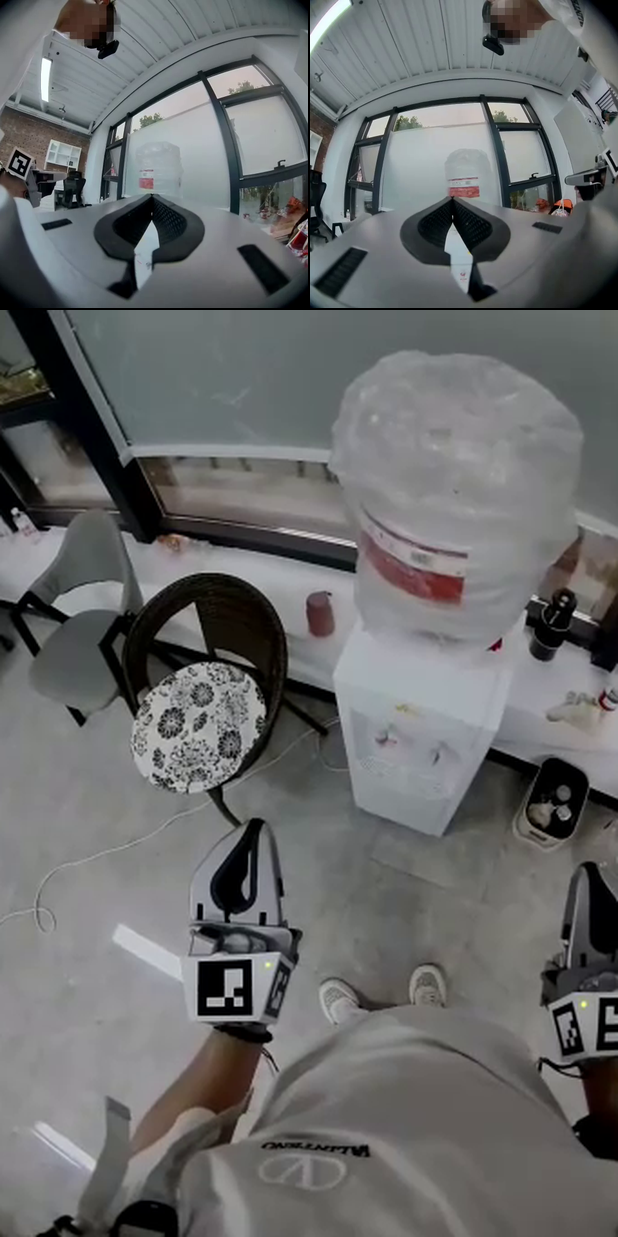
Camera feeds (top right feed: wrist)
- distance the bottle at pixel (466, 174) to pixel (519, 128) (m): 1.257
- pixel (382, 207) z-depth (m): 0.851
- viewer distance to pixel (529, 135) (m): 1.258
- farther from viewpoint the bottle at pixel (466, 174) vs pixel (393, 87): pixel (393, 87)
